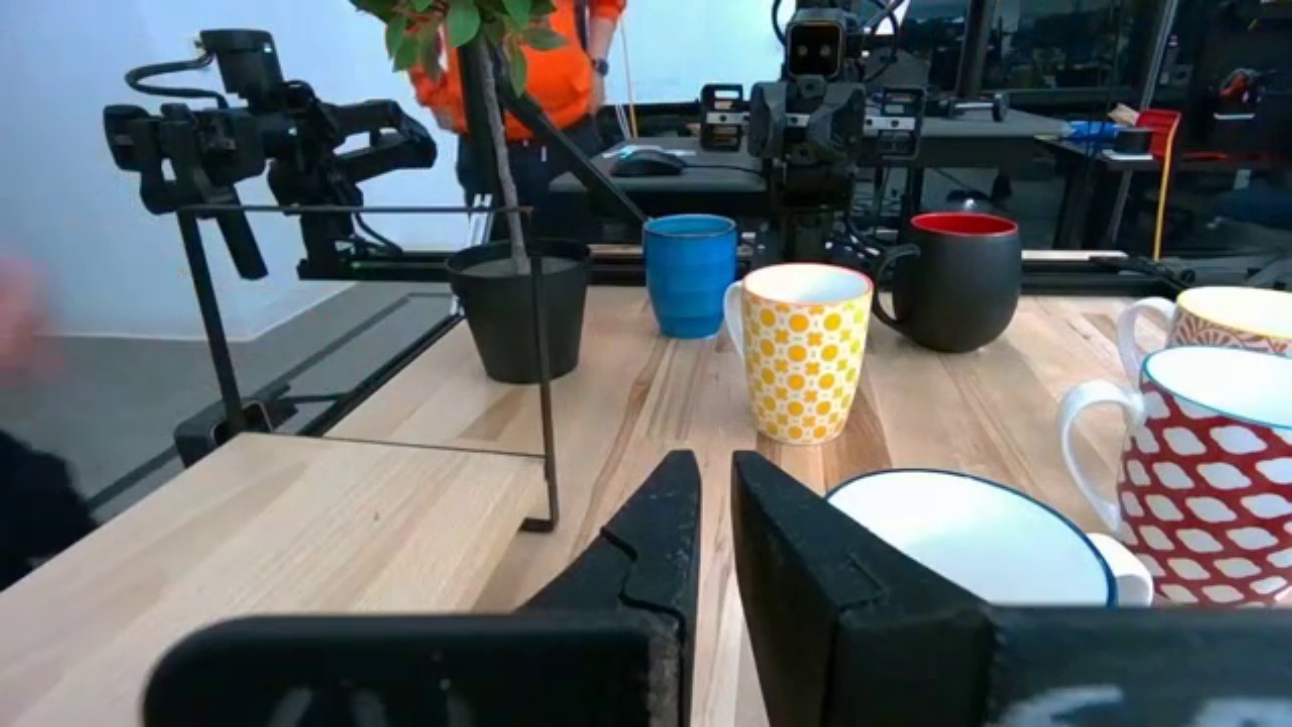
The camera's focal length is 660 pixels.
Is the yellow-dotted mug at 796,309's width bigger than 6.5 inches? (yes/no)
No

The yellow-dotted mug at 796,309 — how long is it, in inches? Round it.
5 inches

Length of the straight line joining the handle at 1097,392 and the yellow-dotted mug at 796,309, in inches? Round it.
6 inches

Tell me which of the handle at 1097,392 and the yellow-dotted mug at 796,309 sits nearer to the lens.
The handle

